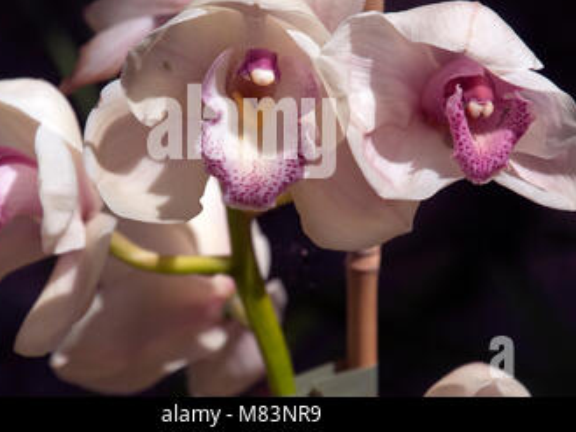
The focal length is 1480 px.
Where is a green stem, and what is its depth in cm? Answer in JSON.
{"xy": [259, 306], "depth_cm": 40.2}
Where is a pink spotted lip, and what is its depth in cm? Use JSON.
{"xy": [242, 139], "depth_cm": 35.7}
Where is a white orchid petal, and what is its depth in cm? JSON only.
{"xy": [140, 329], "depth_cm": 44.6}
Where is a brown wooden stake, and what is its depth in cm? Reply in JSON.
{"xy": [363, 306], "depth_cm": 41.1}
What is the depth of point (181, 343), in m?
0.456
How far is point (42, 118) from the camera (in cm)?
37.8
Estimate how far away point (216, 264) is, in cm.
40.1
